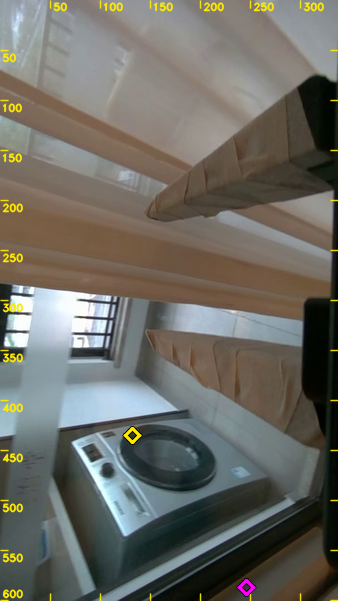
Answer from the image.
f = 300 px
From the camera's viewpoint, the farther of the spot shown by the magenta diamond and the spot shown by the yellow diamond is the spot shown by the yellow diamond.
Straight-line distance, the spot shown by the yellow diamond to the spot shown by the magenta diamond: 712 millimeters.
